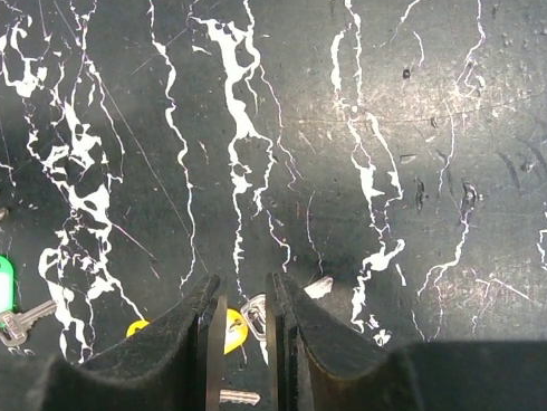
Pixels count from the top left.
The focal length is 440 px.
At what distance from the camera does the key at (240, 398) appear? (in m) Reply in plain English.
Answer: In camera coordinates, the key at (240, 398) has a depth of 0.242 m.
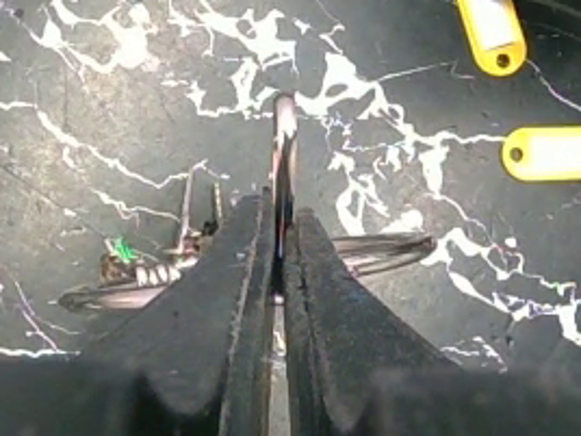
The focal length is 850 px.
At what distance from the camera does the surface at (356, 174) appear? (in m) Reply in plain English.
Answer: In camera coordinates, the surface at (356, 174) has a depth of 0.335 m.
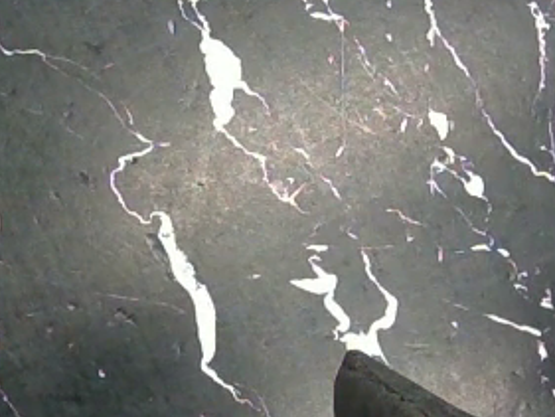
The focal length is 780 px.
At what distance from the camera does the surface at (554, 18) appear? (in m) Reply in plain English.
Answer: In camera coordinates, the surface at (554, 18) has a depth of 0.263 m.
